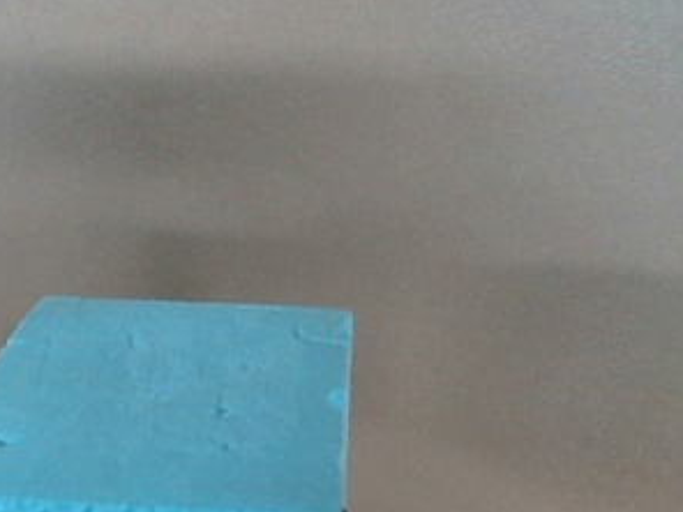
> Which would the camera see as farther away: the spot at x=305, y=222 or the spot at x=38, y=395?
The spot at x=305, y=222.
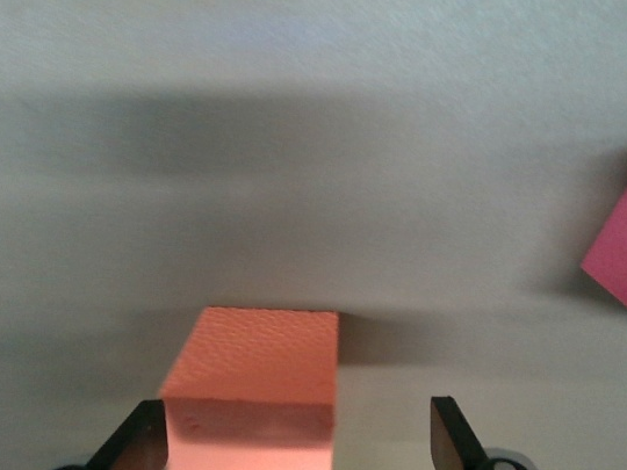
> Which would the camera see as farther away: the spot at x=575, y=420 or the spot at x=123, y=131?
The spot at x=575, y=420.
